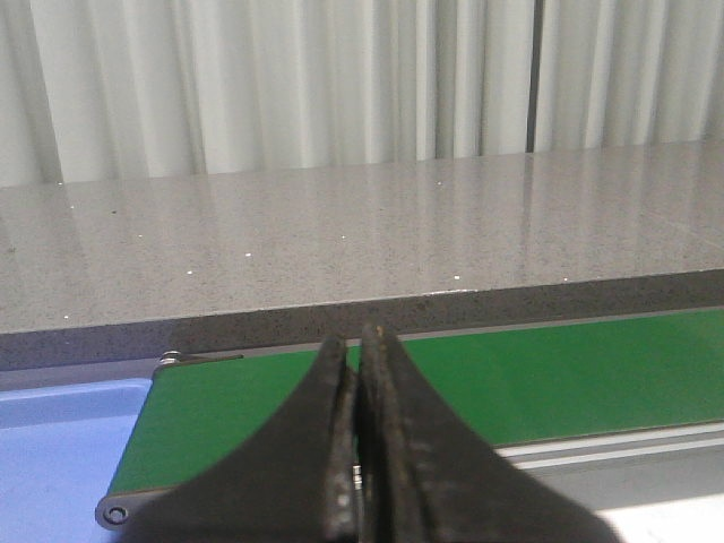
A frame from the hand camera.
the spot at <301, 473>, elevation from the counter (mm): 195
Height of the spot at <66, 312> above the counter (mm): 0
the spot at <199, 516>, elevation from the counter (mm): 198
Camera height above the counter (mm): 243
